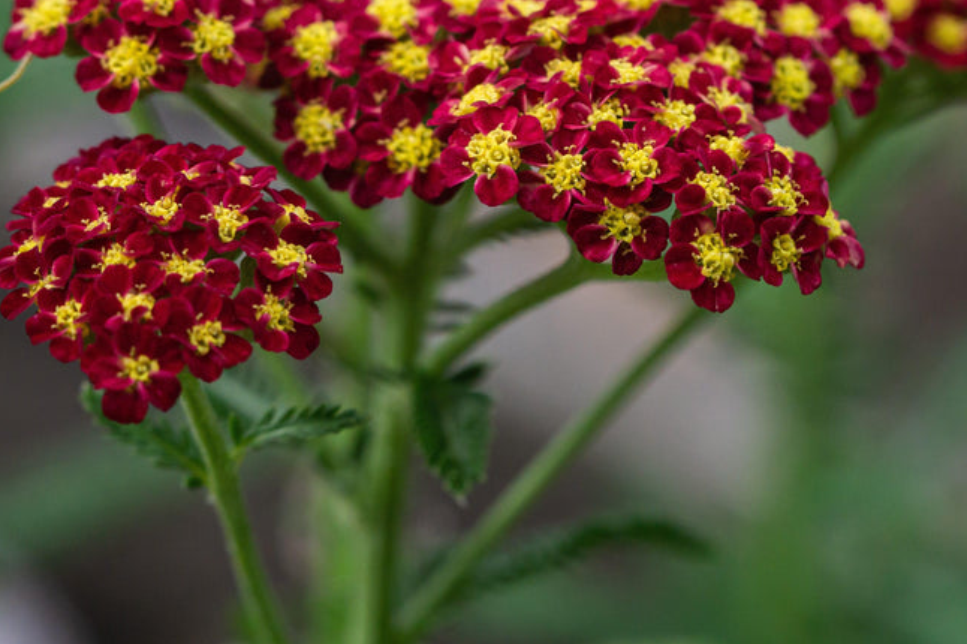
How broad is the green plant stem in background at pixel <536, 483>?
~0.2 centimetres.
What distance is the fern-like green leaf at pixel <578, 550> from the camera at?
~15.6 centimetres.
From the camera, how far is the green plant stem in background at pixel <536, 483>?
~15.3 centimetres.
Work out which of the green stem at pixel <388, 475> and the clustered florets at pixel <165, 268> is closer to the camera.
The clustered florets.
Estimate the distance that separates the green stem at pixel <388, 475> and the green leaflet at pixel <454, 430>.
~1.7 centimetres.
